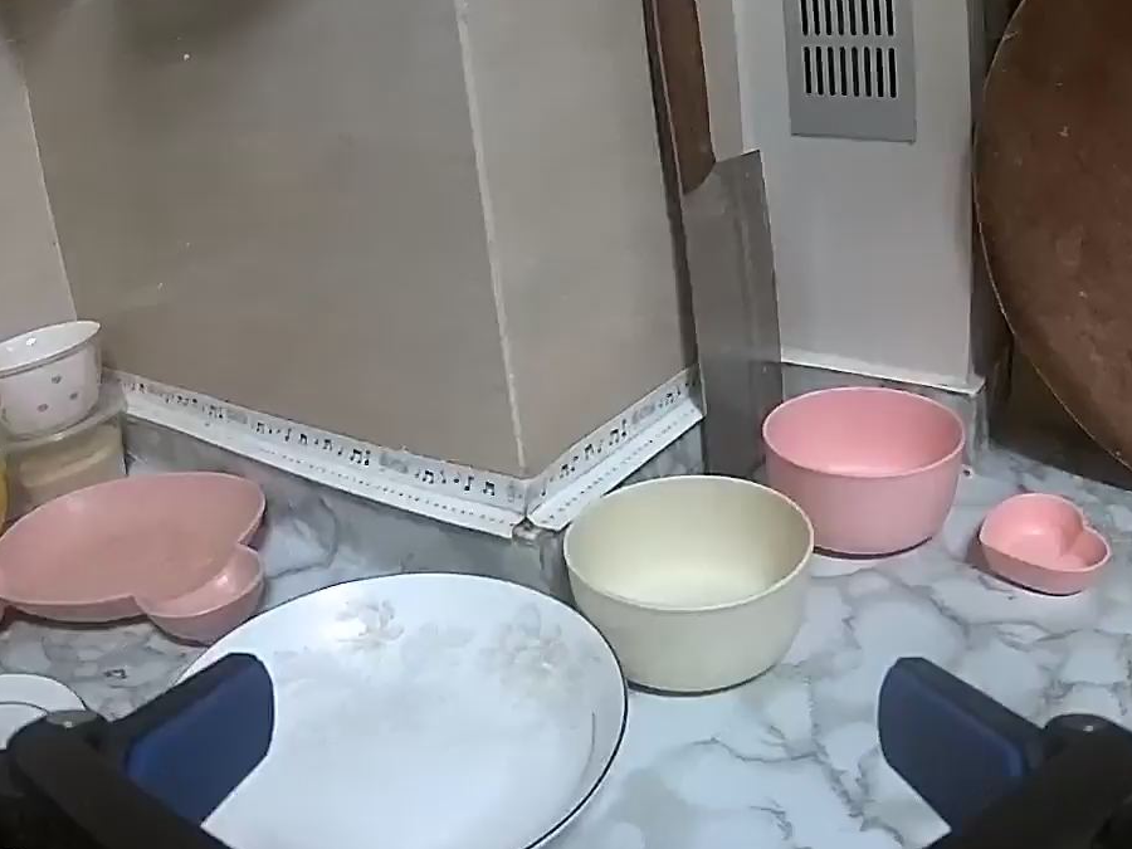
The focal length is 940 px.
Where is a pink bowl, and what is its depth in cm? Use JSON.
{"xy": [862, 477], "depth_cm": 44.6}
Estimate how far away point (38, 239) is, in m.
0.646
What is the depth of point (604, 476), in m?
0.472
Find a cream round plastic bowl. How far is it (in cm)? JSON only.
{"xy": [694, 567], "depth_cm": 46.3}
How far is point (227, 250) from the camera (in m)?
0.512
